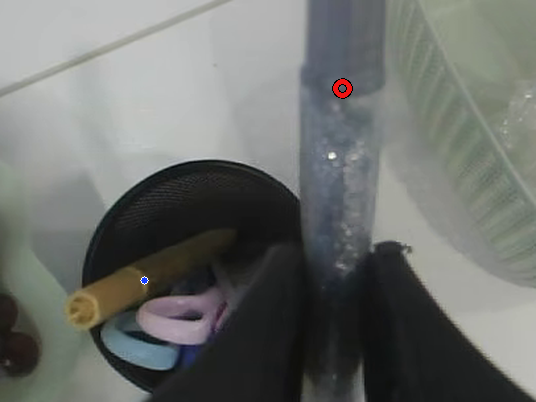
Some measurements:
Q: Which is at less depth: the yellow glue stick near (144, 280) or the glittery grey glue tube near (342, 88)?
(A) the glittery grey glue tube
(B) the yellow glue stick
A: (A) the glittery grey glue tube
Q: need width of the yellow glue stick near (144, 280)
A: 0.012 metres
